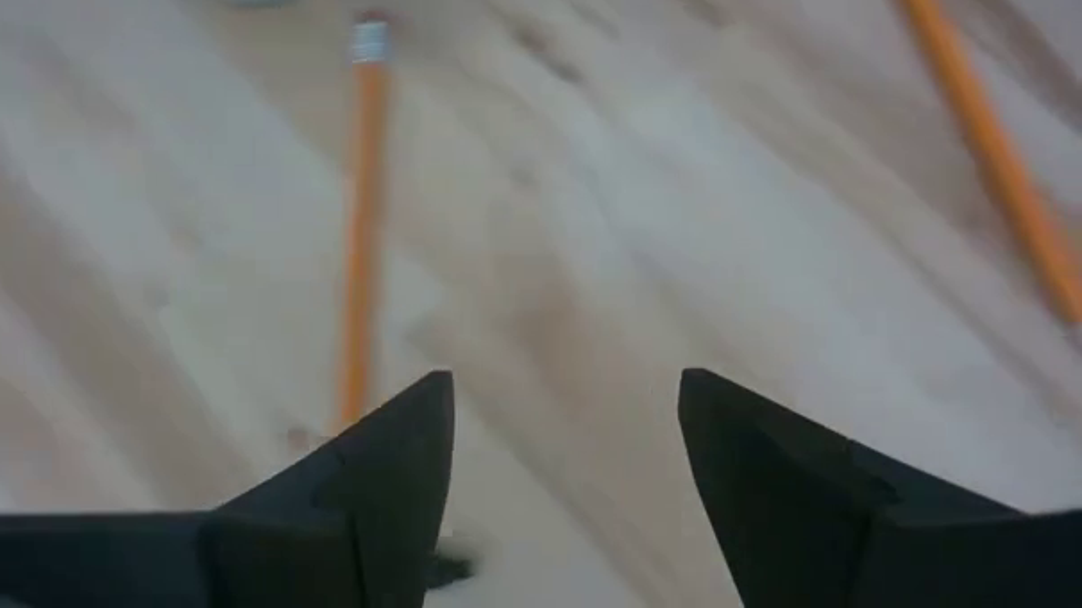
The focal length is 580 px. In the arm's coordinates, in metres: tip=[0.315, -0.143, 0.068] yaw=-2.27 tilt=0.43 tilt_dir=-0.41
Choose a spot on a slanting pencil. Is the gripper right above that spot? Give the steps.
Slanting pencil: pixel (362, 233)
Where the gripper would land: (577, 359)
Gap right in the picture ~ -0.073 m
Gap up in the picture ~ 0.042 m
Picture right, in the arm's axes = (cos(yaw), sin(yaw)) = (cos(-2.27), sin(-2.27)) = (-0.644, -0.765)
Picture up, in the arm's axes = (-sin(yaw), cos(yaw)) = (0.765, -0.644)
Move = gap right * picture right + gap up * picture up = -0.073 * (-0.644, -0.765) + 0.042 * (0.765, -0.644) = (0.079, 0.029) m
New position = tip + move = (0.315, -0.143) + (0.079, 0.029) = (0.394, -0.114) m
Distance to move = sqrt(0.079**2 + 0.029**2) = 0.084 m
Lined up (within 0.02 m)? 0.084 >= 0.02, so no
